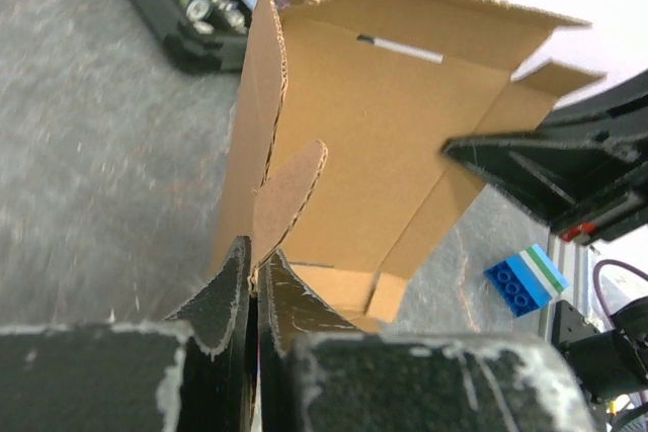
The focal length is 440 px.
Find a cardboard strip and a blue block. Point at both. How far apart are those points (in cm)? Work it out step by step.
Cardboard strip: at (281, 196), depth ≈ 10.9 cm
Blue block: at (511, 277), depth ≈ 52.3 cm
Offset across the image ≈ 31.4 cm
Depth offset = 52.3 - 10.9 = 41.4 cm
Straight-line distance = √(offset across the image² + depth offset²) = √(31.4² + 41.4²) = 52.0 cm
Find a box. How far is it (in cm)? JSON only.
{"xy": [378, 100], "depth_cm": 25.5}
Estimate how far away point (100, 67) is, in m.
0.442
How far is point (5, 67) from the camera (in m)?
0.389
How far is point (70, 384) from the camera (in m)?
0.031
